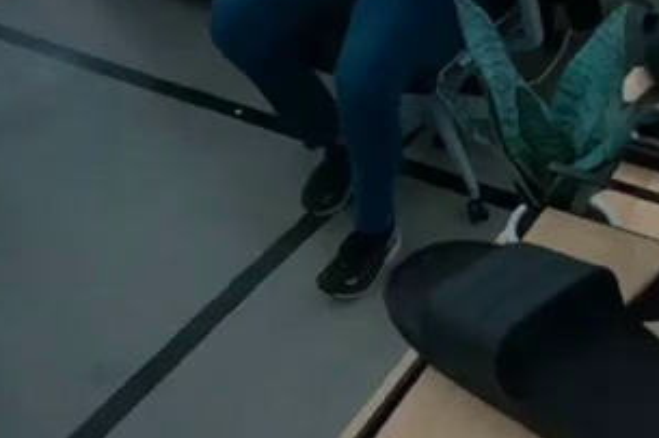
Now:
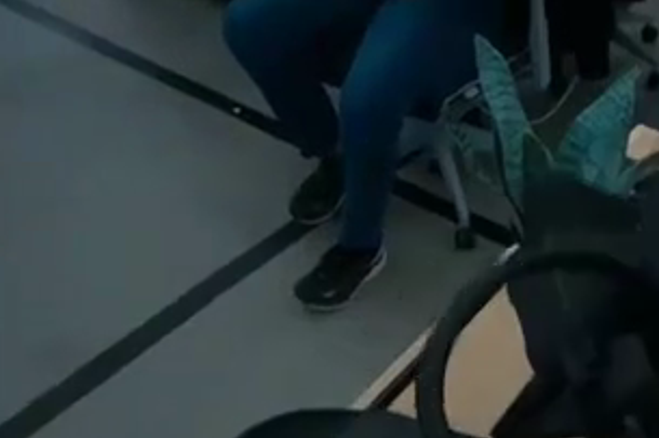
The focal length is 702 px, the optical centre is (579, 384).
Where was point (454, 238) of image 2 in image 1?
[467, 210]
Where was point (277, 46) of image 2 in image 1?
[265, 39]
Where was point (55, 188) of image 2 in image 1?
[74, 213]
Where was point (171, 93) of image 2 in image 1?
[170, 103]
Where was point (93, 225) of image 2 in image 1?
[116, 244]
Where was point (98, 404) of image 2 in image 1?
[146, 417]
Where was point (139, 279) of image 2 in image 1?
[167, 291]
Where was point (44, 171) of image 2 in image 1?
[61, 197]
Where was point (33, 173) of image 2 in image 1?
[51, 201]
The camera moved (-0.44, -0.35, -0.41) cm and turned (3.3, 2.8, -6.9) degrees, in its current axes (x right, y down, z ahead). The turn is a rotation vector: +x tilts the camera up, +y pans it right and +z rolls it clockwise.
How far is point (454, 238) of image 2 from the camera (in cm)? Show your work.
Same point in image 1: (467, 210)
Lens distortion: small
With the camera's turn undone = (467, 210) rotated by (-3.3, -2.8, 6.9) degrees = (453, 237)
Shift in x = 453 - 454 = -1 px, too small to triangulate
Estimated depth ≈ 191.9 cm
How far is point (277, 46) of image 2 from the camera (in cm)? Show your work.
Same point in image 1: (265, 39)
Lens distortion: small
With the camera's turn undone = (265, 39) rotated by (-3.3, -2.8, 6.9) degrees = (274, 44)
Shift in x = 274 - 277 = -3 px, too small to triangulate
Estimated depth ≈ 149.8 cm
